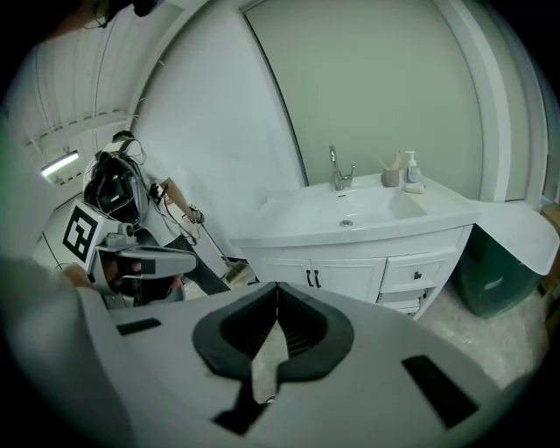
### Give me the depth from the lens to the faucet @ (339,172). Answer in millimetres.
That's 683 millimetres.

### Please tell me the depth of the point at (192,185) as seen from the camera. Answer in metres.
Roughly 1.305 metres.

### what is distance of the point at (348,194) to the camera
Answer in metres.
Roughly 0.684 metres.

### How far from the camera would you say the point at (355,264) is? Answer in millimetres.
449 millimetres or so.

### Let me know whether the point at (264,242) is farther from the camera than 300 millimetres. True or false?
true

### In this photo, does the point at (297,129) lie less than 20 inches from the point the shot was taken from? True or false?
false

